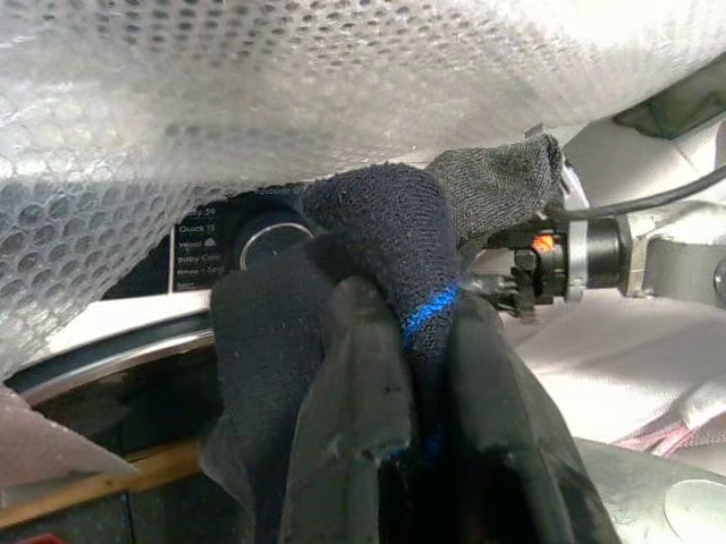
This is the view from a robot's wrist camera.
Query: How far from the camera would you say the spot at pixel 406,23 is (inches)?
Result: 6.0 inches
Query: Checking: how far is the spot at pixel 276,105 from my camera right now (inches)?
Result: 7.0 inches
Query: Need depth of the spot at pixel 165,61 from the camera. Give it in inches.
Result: 5.5 inches
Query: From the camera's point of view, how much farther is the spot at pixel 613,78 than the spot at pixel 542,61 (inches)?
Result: 1.5 inches
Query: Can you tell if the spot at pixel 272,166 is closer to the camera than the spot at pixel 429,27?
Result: No
